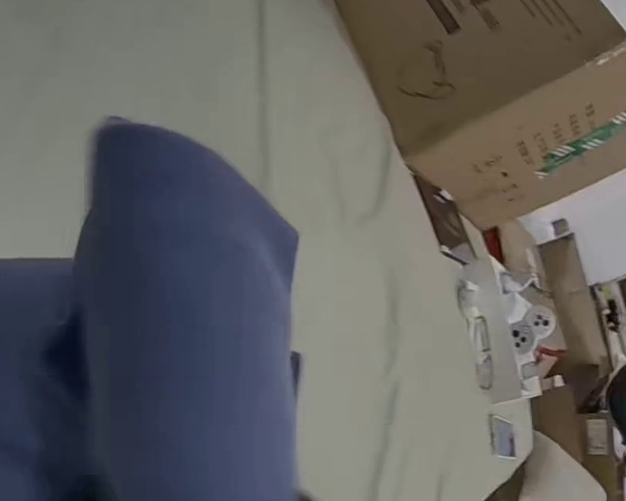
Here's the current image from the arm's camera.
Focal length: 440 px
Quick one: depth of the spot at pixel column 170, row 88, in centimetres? 35.4
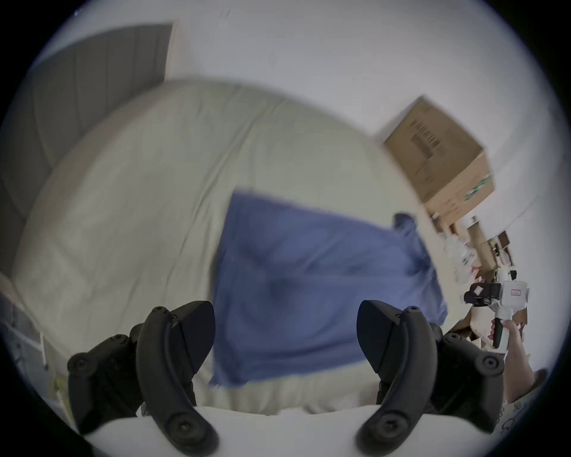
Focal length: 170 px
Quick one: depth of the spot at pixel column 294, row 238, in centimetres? 29.2
